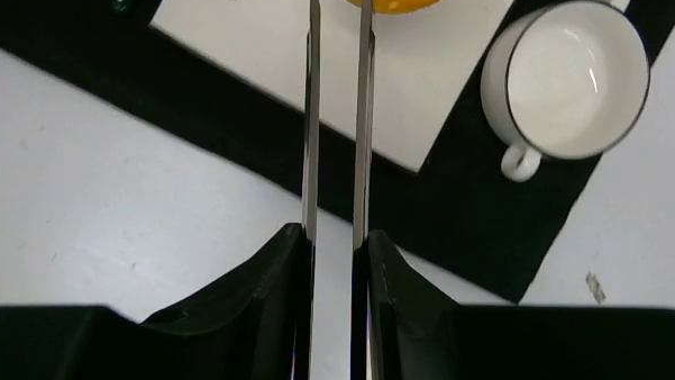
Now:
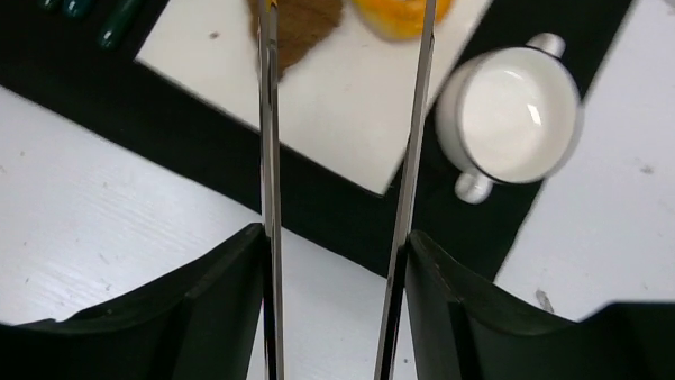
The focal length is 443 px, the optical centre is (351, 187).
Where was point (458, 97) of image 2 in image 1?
[508, 60]
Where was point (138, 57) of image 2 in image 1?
[154, 22]
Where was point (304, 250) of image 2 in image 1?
[336, 230]
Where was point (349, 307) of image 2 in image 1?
hidden
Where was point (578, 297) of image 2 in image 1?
[631, 282]
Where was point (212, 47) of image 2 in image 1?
[231, 9]
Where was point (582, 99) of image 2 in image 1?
[652, 59]
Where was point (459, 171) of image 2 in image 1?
[506, 145]
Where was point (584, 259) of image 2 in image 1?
[643, 241]
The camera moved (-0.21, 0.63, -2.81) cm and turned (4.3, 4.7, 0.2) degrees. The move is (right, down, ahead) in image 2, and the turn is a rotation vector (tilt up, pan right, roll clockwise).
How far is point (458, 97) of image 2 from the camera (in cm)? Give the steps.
Match in image 1: (508, 60)
Lens distortion: small
Corrected for the turn = (508, 60) rotated by (-4.3, -4.7, -0.2) degrees = (465, 98)
Disparity in x = 465 - 458 = 7 px, too small to triangulate
Depth ≈ 33.6 cm
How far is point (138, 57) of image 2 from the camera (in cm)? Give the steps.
Match in image 1: (154, 22)
Lens distortion: small
Corrected for the turn = (154, 22) rotated by (-4.3, -4.7, -0.2) degrees = (114, 54)
Disparity in x = 114 - 138 = -24 px
Pixels from centre = 114 - 351 = -237 px
Depth = (focal length · move right - pixels from centre · move ahead) / disparity = (443 · (-0.21) - (-237) · (-2.81)) / (-24) = (-93.03 - 665.97) / (-24) = -759 / (-24) = 31.6 cm
